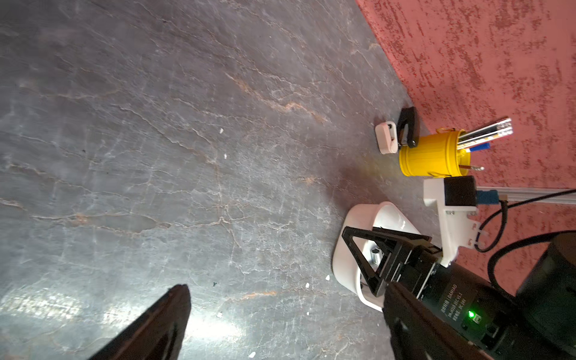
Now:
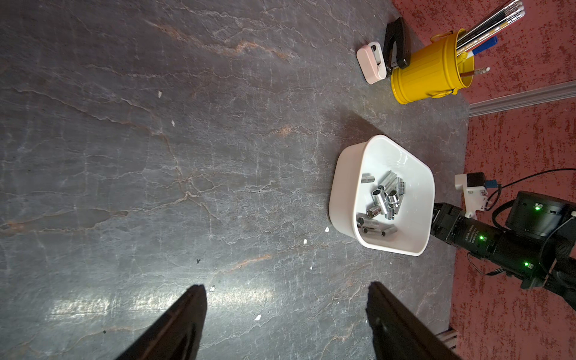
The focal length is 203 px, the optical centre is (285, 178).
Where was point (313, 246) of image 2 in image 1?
[313, 291]
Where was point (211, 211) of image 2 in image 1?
[236, 238]
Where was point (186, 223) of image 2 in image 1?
[213, 245]
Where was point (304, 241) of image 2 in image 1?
[306, 285]
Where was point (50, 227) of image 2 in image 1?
[106, 225]
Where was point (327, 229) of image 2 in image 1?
[327, 278]
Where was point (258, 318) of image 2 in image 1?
[252, 355]
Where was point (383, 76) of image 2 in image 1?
[395, 151]
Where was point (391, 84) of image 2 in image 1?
[398, 157]
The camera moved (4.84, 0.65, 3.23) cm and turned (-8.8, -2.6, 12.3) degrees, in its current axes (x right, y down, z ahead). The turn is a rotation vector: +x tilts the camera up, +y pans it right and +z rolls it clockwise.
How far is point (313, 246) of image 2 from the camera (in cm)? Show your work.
Same point in image 1: (313, 291)
Lens distortion: small, but non-square pixels can throw off triangulation
Depth by eye ≈ 32.4 cm
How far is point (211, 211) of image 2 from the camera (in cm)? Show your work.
Same point in image 1: (236, 238)
Lens distortion: small
Corrected for the turn = (236, 238) rotated by (8.8, 2.6, -12.3) degrees = (257, 213)
Parallax in x = 257 - 211 = 46 px
Pixels from centre = 257 - 285 = -28 px
Depth = (focal length * move right - pixels from centre * move ahead) / parallax = (203 * 4.84 - (-28) * 3.23) / 46 = (982.52 - (-90.44)) / 46 = 1072.96 / 46 = 23.3 cm
